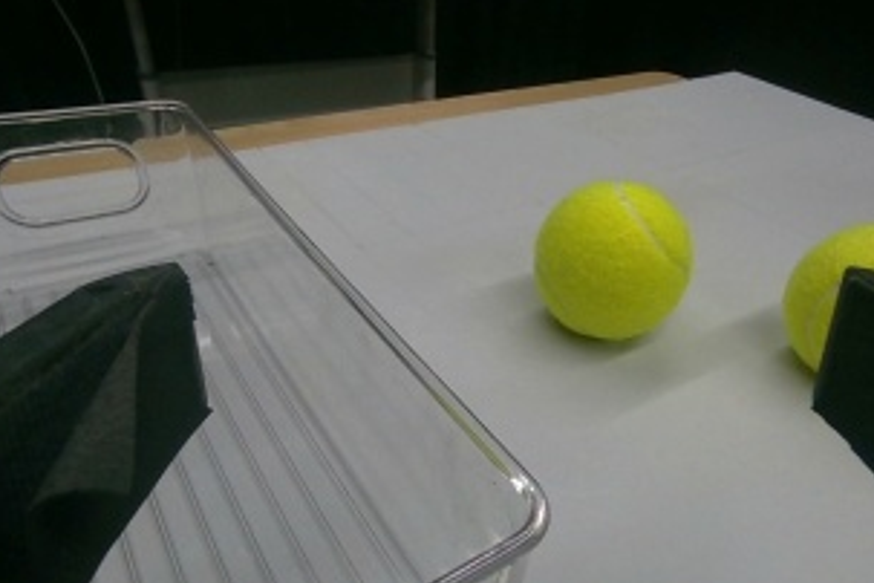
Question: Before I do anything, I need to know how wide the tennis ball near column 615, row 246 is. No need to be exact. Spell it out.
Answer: Sixty-two millimetres.

